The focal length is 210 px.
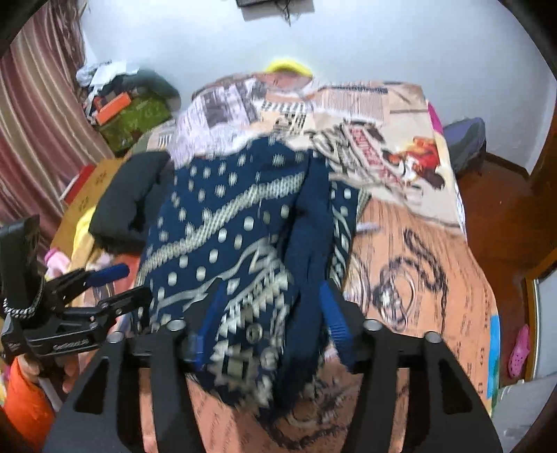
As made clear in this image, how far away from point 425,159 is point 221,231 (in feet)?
1.432

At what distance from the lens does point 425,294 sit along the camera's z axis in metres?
0.158

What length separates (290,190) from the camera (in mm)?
206

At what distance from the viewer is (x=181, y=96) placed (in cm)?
133.8

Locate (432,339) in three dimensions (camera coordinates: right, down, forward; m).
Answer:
(0.062, 0.042, 0.057)

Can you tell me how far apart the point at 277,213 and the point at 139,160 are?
1.427 ft

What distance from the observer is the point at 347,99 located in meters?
0.458

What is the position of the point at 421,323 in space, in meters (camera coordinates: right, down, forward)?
(0.134, 0.083, 0.145)

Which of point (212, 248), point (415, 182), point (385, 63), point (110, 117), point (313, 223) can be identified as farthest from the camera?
point (110, 117)

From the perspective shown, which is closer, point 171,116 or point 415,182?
point 415,182

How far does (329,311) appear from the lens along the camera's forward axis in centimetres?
8.9

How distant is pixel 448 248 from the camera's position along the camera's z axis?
0.199 metres

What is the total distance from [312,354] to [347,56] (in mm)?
1370

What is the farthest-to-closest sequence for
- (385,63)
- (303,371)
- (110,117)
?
(110,117) > (385,63) > (303,371)

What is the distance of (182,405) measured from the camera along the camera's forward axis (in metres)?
0.040

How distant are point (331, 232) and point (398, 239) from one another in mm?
74

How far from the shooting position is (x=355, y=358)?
6.1 centimetres

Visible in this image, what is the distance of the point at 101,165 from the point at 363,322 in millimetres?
1150

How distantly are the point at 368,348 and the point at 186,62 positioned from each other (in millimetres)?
1712

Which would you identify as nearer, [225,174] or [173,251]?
[173,251]

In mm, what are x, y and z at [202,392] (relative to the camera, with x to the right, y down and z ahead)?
(-62, 144, 145)

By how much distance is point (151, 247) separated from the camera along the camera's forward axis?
0.623ft

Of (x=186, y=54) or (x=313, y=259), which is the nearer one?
(x=313, y=259)
